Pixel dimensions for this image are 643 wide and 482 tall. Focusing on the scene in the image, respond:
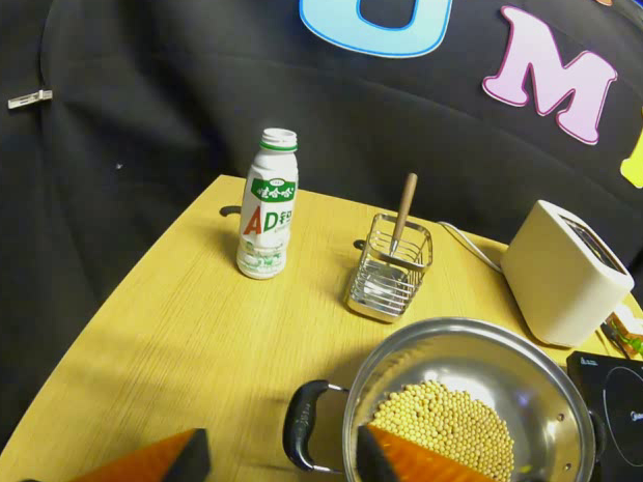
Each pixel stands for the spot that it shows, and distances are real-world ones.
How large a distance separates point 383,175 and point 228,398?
23.95 inches

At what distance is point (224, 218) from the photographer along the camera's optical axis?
20.27 inches

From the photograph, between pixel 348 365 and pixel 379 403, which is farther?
pixel 348 365

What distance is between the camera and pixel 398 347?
272 mm

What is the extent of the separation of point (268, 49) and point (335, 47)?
12.9cm

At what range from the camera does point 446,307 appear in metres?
0.446

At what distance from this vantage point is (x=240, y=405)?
251mm

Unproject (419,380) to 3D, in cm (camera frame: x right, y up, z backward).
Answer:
(10.1, -15.4, -29.8)

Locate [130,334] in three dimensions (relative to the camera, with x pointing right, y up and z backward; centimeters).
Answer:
(-19.1, -10.1, -28.4)

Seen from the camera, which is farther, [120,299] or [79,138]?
[79,138]

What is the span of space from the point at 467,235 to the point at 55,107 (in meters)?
0.938

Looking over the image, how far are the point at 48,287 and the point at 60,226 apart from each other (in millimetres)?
165

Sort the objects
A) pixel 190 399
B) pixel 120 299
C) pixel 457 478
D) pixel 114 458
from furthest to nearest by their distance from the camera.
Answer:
pixel 120 299 → pixel 190 399 → pixel 114 458 → pixel 457 478

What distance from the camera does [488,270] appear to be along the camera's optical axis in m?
0.574

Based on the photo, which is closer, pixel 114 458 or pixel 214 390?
pixel 114 458

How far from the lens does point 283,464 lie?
21.0cm

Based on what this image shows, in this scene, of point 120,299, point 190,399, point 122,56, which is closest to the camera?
point 190,399

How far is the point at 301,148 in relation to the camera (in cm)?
69.2

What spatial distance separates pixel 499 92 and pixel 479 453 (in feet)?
2.348

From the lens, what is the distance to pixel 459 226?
78.4 centimetres

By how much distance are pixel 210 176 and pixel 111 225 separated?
274mm

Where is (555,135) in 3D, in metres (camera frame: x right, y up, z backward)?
(0.550, 0.303, -0.603)

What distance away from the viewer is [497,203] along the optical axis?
736 millimetres
